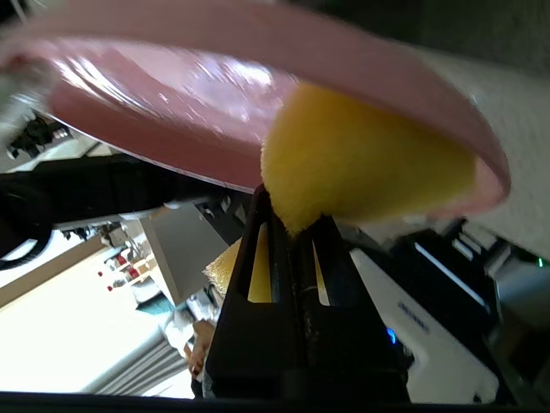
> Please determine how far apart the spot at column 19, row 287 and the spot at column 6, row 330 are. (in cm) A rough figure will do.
38
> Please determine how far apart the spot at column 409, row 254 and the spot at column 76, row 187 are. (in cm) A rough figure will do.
40
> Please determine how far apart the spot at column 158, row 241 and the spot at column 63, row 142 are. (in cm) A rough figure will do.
60
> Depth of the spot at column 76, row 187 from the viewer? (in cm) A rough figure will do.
38
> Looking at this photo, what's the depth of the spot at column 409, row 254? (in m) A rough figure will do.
0.47
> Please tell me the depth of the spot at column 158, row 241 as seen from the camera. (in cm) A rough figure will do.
148
